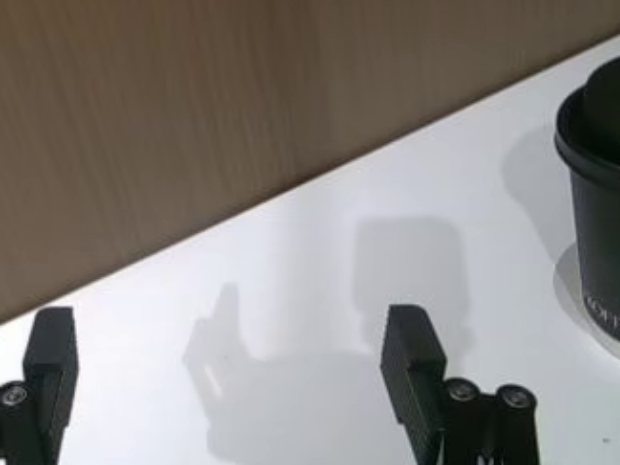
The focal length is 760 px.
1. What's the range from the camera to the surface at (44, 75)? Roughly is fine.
Looks like 34cm.
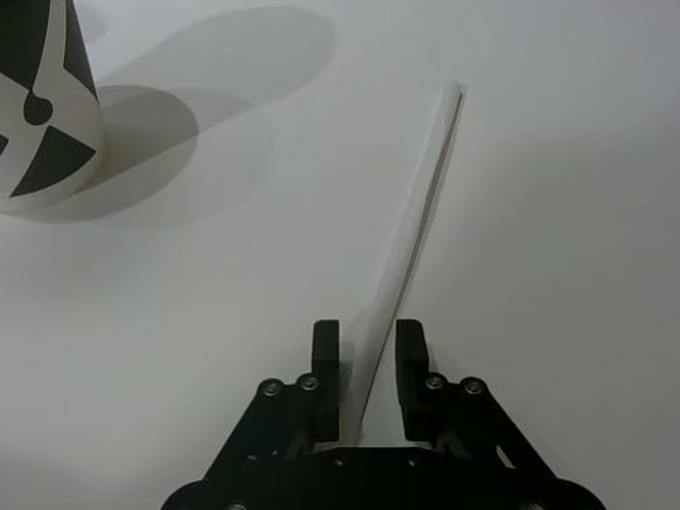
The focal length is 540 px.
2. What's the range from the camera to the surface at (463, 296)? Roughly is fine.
Looks like 20cm.
